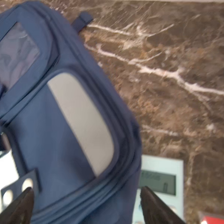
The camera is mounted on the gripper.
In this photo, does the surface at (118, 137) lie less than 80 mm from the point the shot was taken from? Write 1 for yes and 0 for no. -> 0
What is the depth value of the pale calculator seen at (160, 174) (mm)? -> Roughly 172 mm
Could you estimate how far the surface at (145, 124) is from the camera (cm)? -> Roughly 19.9 cm
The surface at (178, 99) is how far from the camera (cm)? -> Roughly 20.6 cm
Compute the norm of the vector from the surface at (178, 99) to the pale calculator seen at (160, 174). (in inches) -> Roughly 4.1 in
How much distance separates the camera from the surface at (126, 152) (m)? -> Roughly 0.134 m
